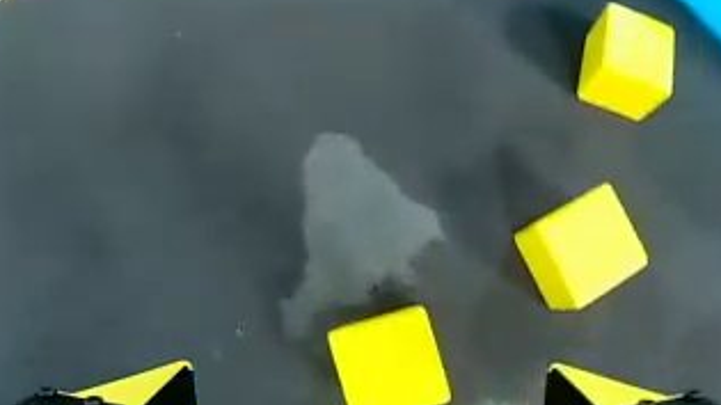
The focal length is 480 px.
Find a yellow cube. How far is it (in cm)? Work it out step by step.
Pixel: (387, 367)
Edge pixels: (342, 380), (438, 352)
Apparent size = sqrt((438 - 342)^2 + (380 - 352)^2) = 100 px
Actual size: about 3.0 cm
Distance = focal length * actual size / apparent size = 480 * 3.0 / 100 = 14.4 cm
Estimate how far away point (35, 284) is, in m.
0.179
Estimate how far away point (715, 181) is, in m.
0.170
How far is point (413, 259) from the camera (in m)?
0.172
